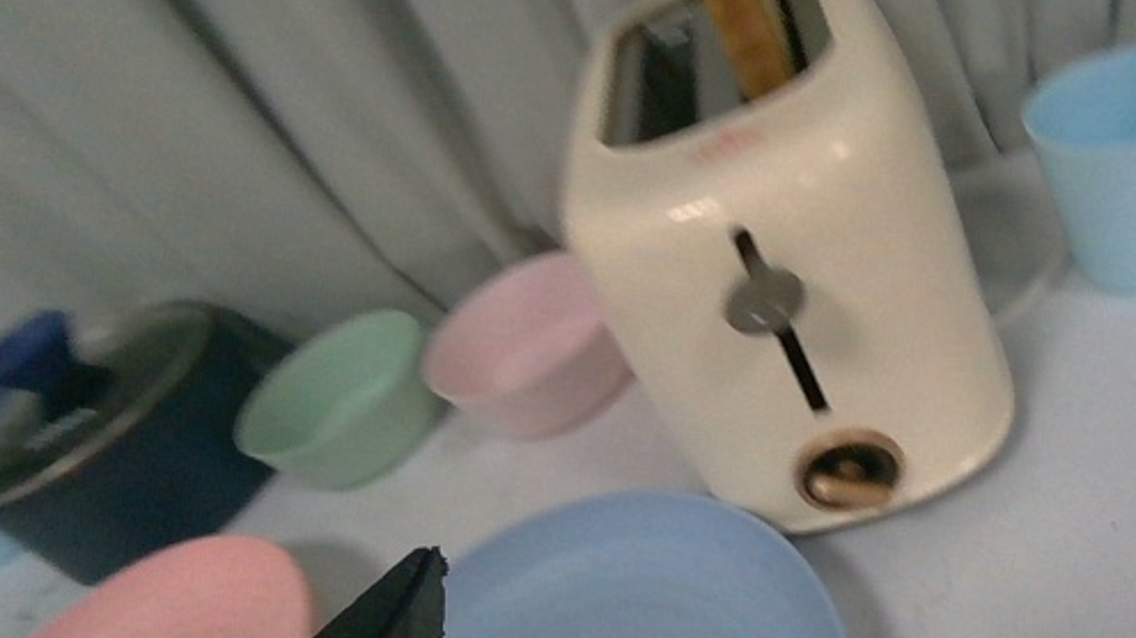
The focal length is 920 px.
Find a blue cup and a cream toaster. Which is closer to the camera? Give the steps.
Blue cup: pixel (1114, 198), depth ~ 36.3 cm
Cream toaster: pixel (774, 251), depth ~ 27.8 cm
Depths: 27.8 < 36.3
Closer: cream toaster
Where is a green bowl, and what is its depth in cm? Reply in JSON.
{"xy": [345, 370], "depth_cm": 57.6}
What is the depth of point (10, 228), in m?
0.559
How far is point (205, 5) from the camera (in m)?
0.472
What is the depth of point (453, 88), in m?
0.486
